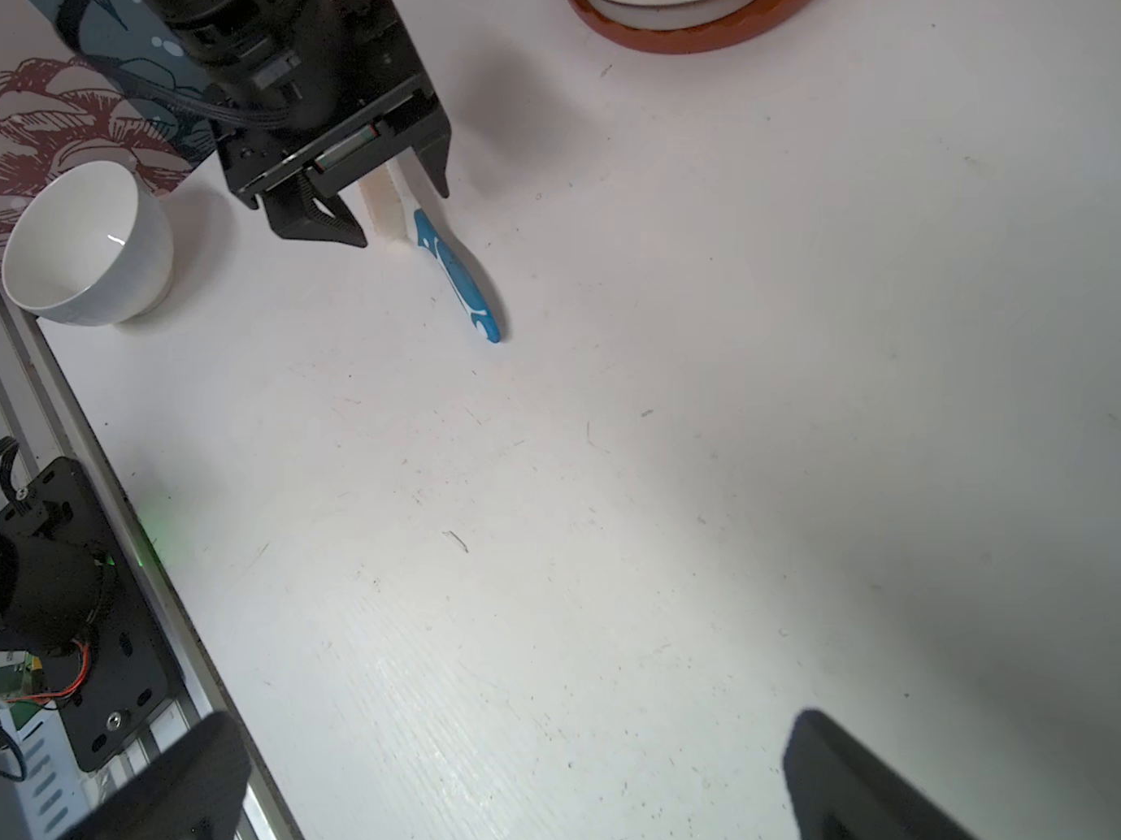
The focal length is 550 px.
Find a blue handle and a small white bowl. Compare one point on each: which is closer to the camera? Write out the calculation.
Blue handle: pixel (462, 279), depth: about 35.5 cm
Small white bowl: pixel (84, 246), depth: about 42.8 cm
Compare the depths: 35.5 < 42.8
Closer: blue handle
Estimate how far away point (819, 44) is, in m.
0.369
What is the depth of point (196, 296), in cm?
43.4
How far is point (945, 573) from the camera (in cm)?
26.1
